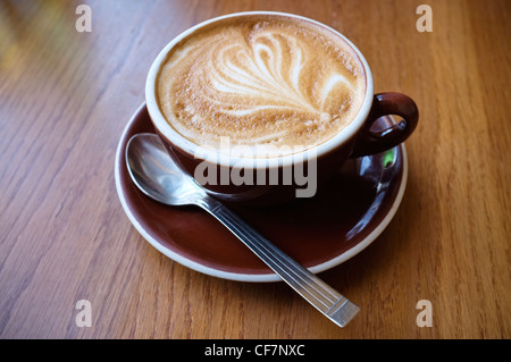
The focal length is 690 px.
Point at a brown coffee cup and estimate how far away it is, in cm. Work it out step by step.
Pixel: (284, 166)
Endpoints: (166, 145), (413, 129)
Span in the image = sqrt((413 - 166)**2 + (145 - 129)**2) = 248 px
Physical span ~ 11.7 cm
Distance = focal length * physical span / span in the image = 690 * 11.7 / 248 = 32.6 cm
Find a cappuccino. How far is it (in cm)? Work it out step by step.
Pixel: (260, 84)
Endpoints: (156, 86), (365, 82)
Span in the image = sqrt((365 - 156)**2 + (86 - 82)**2) = 209 px
Physical span ~ 10.7 cm
Distance = focal length * physical span / span in the image = 690 * 10.7 / 209 = 35.3 cm
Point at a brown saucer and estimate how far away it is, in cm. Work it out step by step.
Pixel: (283, 224)
Endpoints: (133, 224), (396, 208)
Span in the image = sqrt((396 - 133)**2 + (224 - 208)**2) = 263 px
Physical span ~ 13.2 cm
Distance = focal length * physical span / span in the image = 690 * 13.2 / 263 = 34.6 cm
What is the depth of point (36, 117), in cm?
40.7
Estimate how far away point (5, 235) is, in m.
0.352
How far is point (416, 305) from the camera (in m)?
0.323
